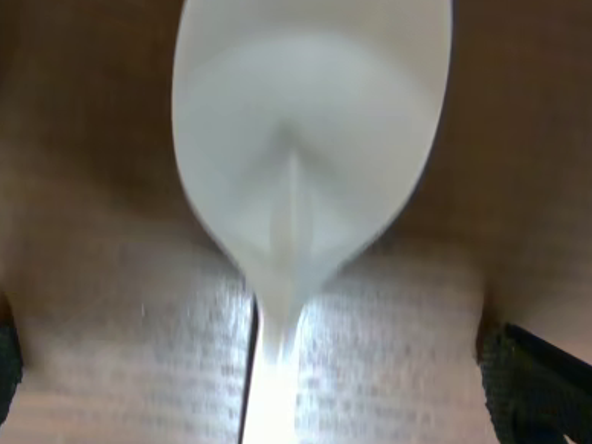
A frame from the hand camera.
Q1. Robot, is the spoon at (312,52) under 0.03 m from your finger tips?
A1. no

